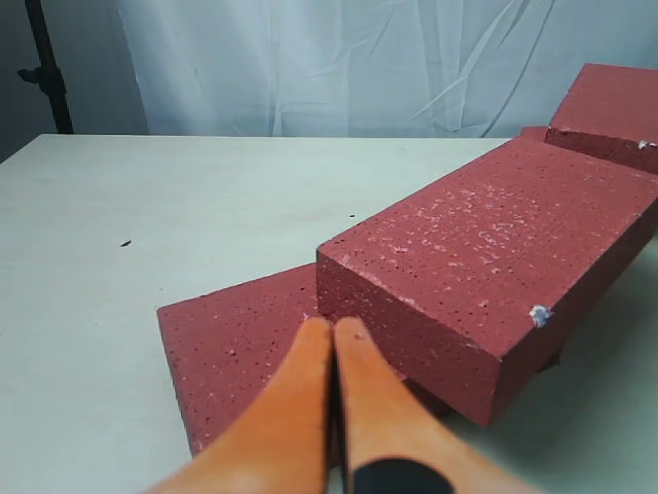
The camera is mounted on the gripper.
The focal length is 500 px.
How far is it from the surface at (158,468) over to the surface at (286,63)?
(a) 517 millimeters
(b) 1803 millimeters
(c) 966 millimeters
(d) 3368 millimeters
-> a
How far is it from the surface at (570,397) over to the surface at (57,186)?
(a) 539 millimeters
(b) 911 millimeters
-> a
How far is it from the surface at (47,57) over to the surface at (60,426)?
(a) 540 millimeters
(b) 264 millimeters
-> a
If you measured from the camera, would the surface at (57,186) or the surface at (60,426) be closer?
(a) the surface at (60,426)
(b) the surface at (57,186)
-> a
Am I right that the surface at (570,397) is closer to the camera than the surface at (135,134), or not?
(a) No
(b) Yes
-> b
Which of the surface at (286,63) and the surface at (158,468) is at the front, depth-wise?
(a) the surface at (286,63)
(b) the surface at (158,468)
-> b
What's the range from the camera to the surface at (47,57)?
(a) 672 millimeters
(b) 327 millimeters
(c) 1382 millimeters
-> a
